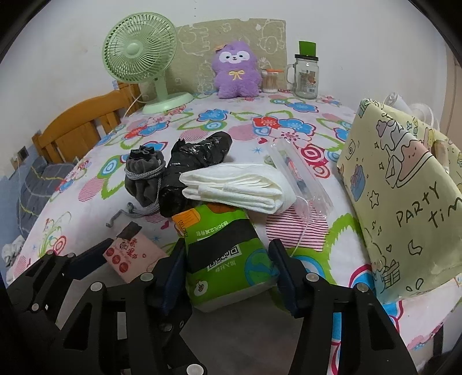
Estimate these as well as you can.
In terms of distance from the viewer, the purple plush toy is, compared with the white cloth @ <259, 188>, farther.
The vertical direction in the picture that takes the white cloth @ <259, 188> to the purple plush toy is up.
